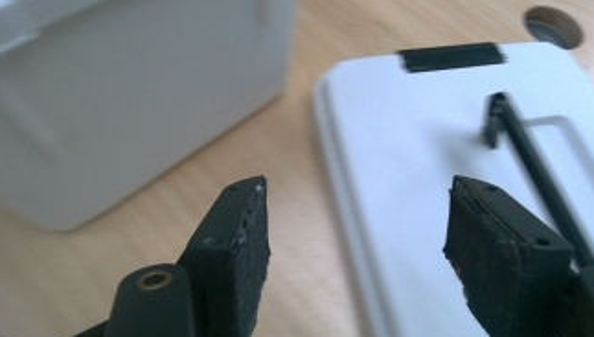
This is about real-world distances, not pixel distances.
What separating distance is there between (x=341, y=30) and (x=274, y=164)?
4.86 inches

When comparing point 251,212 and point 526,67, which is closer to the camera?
point 251,212

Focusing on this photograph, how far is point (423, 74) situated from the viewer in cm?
23.8

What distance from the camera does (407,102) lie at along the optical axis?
0.23 m

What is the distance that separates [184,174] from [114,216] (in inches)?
1.64

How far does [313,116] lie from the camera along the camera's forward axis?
0.25 meters

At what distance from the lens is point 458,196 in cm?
9.2

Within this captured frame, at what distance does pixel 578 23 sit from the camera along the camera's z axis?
1.030 ft

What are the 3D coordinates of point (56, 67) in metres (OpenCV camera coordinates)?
(-0.076, -0.032, 0.133)

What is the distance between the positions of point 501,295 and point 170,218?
0.18 metres

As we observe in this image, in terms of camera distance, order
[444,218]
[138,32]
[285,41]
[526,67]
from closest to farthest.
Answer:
1. [138,32]
2. [444,218]
3. [285,41]
4. [526,67]

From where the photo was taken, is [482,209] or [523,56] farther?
[523,56]

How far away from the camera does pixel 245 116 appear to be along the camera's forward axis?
24.2 cm

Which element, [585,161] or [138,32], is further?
[585,161]

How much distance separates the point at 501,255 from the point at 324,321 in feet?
0.45

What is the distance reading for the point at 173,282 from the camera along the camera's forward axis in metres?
0.07

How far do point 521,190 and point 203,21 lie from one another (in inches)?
6.85

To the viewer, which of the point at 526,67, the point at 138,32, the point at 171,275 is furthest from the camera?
the point at 526,67

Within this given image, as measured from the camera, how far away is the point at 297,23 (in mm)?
295

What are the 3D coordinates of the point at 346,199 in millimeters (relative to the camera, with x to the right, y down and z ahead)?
(26, 16, 205)

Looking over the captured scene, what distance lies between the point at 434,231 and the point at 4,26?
176 mm

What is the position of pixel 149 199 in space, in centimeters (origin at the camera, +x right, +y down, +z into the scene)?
(-7.9, 1.7, 22.1)

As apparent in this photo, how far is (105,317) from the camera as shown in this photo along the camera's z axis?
191 mm
